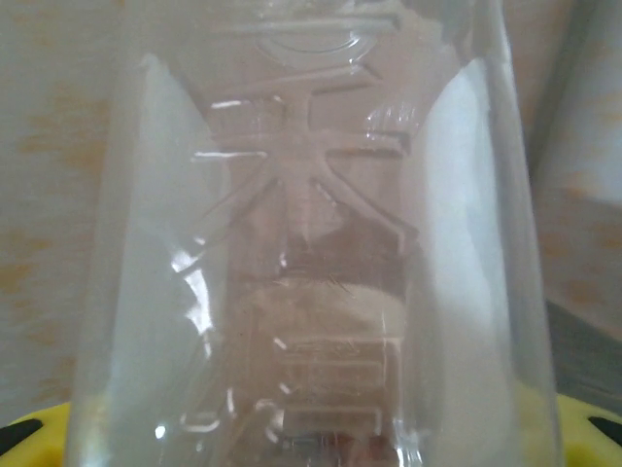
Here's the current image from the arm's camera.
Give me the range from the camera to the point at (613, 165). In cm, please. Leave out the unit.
55.1

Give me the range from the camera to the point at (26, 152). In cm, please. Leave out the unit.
45.2

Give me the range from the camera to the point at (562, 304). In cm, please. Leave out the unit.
68.6

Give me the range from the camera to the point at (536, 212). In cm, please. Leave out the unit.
67.0

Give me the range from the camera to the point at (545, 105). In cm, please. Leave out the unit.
56.5

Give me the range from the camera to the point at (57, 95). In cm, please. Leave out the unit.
44.6

